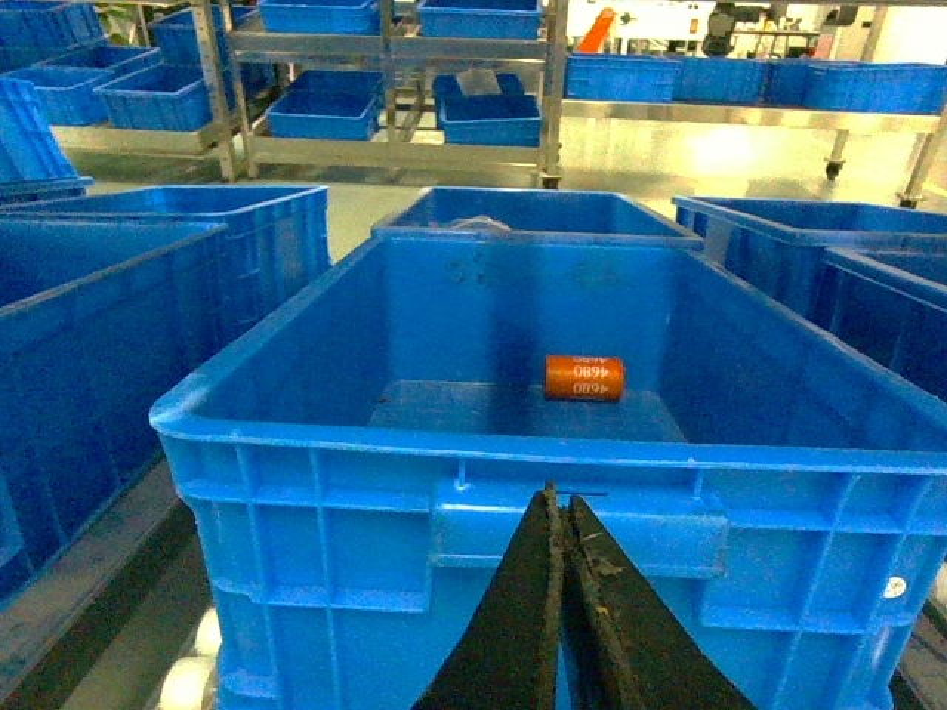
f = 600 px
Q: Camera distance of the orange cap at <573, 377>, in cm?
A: The orange cap at <573, 377> sits about 59.1 cm away.
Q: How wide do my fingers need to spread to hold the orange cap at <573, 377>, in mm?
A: My estimate is 43 mm.
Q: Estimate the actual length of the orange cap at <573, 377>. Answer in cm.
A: My estimate is 7.8 cm.
